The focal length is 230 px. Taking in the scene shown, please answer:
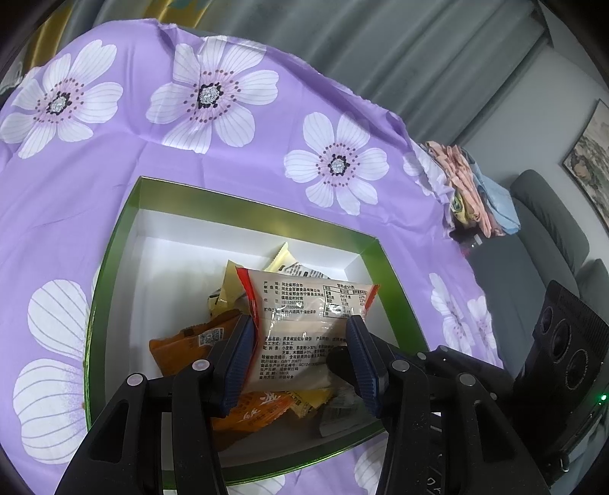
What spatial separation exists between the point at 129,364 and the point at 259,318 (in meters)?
0.113

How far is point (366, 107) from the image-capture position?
38.4cm

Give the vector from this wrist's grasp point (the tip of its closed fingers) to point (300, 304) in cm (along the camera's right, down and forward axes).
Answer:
(-0.1, -1.2, -1.1)

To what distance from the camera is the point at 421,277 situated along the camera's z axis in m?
0.449

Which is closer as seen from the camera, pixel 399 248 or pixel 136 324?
pixel 136 324

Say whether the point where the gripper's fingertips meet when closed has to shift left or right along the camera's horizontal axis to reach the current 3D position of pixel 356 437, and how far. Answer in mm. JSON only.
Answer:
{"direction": "right", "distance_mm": 37}

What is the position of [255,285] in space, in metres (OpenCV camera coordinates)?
(-0.024, 0.013, 0.118)

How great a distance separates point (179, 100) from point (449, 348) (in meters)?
0.458

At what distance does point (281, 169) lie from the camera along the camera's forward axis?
1.388ft

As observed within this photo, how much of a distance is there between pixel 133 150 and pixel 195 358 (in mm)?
300

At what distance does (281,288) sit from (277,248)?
0.135 metres

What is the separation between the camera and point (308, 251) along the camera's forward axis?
271 millimetres

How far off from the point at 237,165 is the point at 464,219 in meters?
0.720

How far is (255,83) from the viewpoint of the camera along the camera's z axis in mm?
316

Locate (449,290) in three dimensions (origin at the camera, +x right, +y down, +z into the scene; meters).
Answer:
(0.405, 0.085, 0.550)

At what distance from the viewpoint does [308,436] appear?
0.151 m

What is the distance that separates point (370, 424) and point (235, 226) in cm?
21.5

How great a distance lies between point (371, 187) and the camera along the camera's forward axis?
504 millimetres

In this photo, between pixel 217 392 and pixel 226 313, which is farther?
pixel 226 313

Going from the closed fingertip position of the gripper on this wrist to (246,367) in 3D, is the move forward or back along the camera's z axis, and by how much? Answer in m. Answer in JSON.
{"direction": "back", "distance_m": 0.036}

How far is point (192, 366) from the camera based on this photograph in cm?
7.3

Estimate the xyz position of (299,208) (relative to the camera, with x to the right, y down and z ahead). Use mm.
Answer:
(-5, -81, 365)

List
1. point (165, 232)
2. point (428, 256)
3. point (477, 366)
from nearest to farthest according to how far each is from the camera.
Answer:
1. point (477, 366)
2. point (165, 232)
3. point (428, 256)

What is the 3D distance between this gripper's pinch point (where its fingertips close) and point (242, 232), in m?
0.124

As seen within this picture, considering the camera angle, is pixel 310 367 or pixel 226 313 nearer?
pixel 310 367

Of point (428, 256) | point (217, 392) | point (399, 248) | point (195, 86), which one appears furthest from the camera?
point (428, 256)

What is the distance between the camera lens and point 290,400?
130 millimetres
